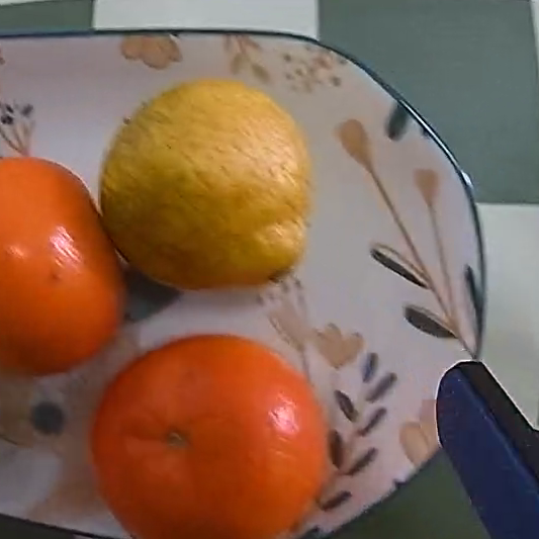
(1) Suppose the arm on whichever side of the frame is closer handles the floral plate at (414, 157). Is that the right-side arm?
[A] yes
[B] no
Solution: A
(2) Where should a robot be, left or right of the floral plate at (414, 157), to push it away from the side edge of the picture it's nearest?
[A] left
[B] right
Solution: B
